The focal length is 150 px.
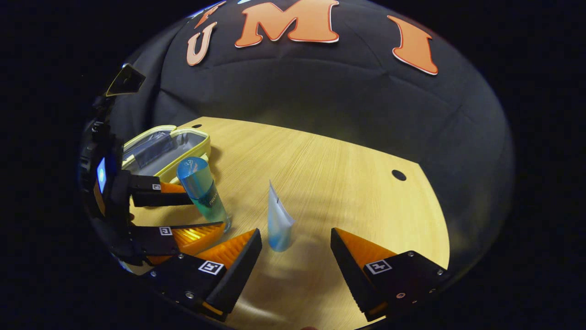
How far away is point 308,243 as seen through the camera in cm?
20.5

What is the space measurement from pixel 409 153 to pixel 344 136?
0.875 ft

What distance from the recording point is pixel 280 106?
1.578ft

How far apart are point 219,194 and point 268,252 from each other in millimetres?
165

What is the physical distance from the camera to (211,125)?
55.6 cm

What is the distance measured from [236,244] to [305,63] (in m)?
0.497

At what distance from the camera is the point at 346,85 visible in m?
0.347

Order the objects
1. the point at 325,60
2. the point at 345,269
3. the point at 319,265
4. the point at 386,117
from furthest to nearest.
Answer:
the point at 386,117, the point at 325,60, the point at 319,265, the point at 345,269

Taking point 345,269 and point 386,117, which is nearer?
point 345,269

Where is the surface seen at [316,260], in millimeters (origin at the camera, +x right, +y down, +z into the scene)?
(34, 156, 181)

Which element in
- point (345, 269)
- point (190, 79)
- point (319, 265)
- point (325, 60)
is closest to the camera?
point (345, 269)

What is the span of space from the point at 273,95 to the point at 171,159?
1.365ft

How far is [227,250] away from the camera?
0.321 feet

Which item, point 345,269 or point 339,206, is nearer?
point 345,269

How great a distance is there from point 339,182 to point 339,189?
0.025m

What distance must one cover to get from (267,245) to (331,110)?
45.4 centimetres

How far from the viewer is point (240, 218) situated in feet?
0.760

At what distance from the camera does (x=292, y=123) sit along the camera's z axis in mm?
528

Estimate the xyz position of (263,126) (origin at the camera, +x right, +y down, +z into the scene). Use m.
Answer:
(-0.121, -0.197, 0.556)

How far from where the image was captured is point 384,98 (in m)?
0.326

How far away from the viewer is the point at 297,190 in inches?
11.75

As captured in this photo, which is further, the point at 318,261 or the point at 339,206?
the point at 339,206

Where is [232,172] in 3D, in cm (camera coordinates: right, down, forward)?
(-14.6, 0.7, 32.6)
